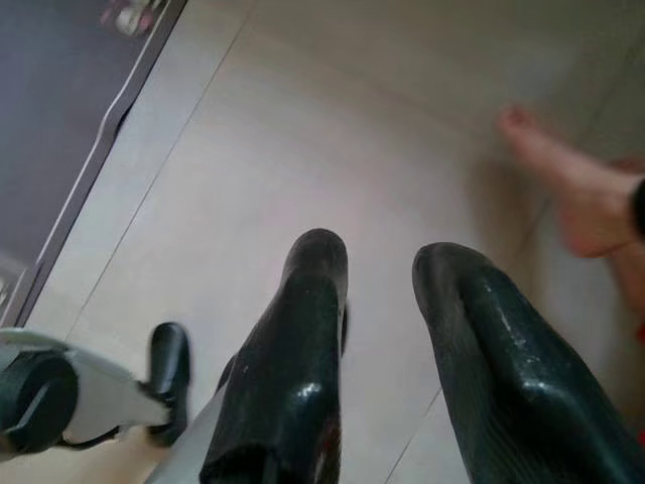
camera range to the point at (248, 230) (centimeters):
67.1
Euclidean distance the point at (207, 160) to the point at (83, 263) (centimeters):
27.8
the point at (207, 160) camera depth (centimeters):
69.3
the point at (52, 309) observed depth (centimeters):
69.9
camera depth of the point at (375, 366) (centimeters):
63.3
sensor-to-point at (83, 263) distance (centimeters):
69.9
